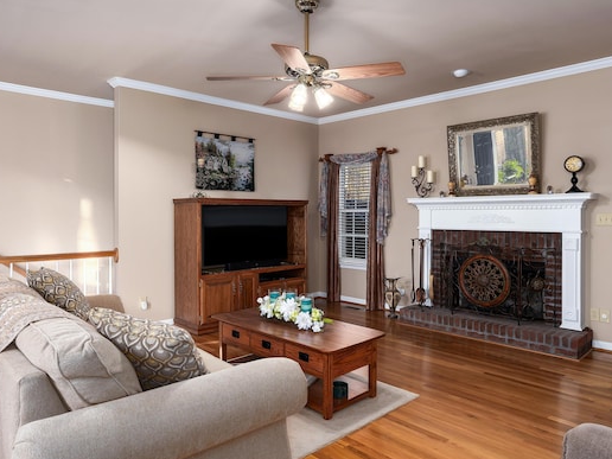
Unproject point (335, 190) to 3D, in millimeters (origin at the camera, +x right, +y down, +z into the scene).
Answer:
(434, -585, 6669)

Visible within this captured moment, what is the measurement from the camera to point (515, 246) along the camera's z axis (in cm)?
476

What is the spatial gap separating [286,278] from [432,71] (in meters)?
3.07

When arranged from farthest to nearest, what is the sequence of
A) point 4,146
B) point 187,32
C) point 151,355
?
point 4,146 → point 187,32 → point 151,355

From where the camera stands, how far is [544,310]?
181 inches

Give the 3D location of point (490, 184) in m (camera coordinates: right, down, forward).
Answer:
(2.06, -0.51, 5.01)

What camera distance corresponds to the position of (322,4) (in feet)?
9.96

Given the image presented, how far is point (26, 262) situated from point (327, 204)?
390 cm

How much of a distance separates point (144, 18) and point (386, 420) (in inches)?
129

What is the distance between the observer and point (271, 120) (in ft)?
20.5

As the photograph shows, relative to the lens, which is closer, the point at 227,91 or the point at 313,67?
the point at 313,67

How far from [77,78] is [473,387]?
4771mm

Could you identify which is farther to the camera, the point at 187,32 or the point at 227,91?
the point at 227,91

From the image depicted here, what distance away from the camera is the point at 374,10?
10.3 ft

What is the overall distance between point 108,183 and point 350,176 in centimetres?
330

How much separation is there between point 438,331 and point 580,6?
3.32m

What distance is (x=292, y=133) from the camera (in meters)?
6.54

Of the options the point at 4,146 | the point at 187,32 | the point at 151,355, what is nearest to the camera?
the point at 151,355

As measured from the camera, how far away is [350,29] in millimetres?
3458

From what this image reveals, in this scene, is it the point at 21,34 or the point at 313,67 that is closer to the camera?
the point at 313,67

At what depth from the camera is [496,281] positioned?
4.84 m

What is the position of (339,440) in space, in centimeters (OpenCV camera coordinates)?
(20, 125, 266)

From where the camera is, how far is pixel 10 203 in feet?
16.1
